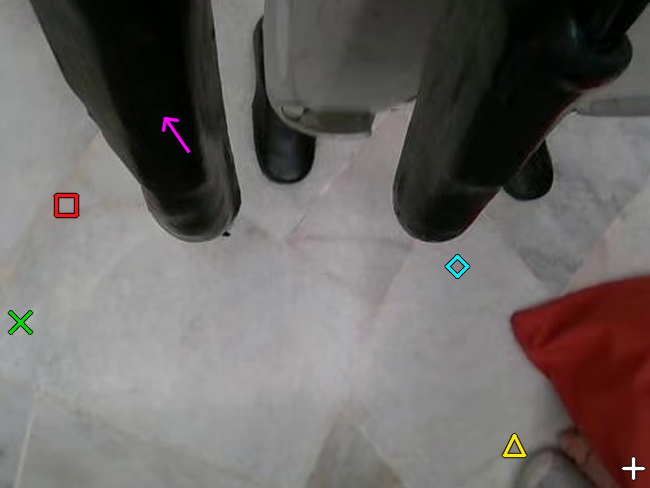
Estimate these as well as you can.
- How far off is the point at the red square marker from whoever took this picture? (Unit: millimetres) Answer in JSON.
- {"result_mm": 575}
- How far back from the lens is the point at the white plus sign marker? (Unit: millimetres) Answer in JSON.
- {"result_mm": 516}
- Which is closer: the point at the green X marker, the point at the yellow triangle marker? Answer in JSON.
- {"result": "point at the green X marker"}
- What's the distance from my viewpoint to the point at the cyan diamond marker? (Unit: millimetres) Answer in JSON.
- {"result_mm": 647}
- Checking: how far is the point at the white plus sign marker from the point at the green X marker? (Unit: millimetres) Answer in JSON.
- {"result_mm": 661}
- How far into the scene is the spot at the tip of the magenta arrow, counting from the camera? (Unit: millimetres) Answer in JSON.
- {"result_mm": 63}
